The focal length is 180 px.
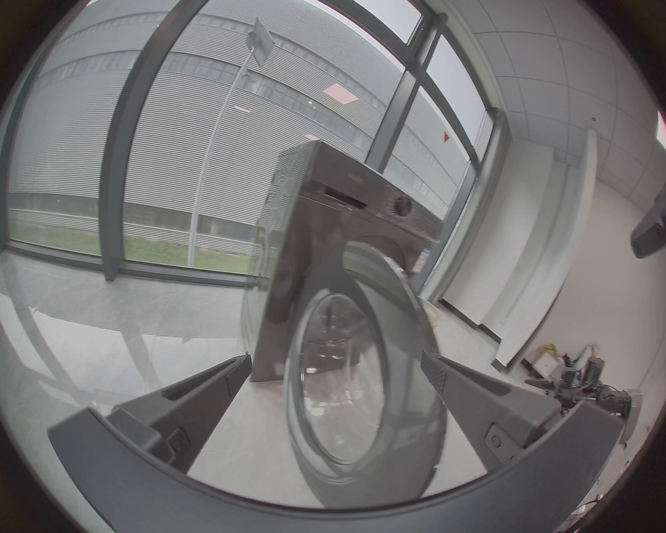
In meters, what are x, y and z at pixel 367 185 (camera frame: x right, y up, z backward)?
(0.080, 0.192, -0.403)

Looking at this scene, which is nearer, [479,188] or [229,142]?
[229,142]

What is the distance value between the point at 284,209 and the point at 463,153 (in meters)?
2.392

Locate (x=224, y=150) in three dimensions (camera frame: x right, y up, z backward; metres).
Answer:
(-0.576, 0.611, -0.762)

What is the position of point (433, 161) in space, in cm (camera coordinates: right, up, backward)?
(95.1, 99.1, -143.2)

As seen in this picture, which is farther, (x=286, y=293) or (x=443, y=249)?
(x=443, y=249)

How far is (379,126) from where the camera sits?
3.587 ft

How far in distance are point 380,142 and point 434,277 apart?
181.0cm

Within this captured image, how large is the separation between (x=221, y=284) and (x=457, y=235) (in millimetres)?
2502

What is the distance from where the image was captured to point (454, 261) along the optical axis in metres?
2.081

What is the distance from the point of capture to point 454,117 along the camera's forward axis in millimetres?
1213

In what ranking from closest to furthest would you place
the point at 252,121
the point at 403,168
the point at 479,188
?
the point at 252,121, the point at 403,168, the point at 479,188

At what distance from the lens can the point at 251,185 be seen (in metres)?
0.930

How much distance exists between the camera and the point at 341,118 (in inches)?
37.49

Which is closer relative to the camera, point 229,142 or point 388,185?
point 388,185

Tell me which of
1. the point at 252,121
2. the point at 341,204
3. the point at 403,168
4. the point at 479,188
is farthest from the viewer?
the point at 479,188

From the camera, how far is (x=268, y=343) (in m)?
0.519

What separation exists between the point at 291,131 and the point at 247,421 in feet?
4.508

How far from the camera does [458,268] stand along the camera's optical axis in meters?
2.287

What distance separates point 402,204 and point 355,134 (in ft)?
3.042

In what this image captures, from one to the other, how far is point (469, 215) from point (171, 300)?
288.2cm

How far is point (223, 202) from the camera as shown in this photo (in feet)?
2.940

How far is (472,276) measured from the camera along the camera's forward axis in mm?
2164
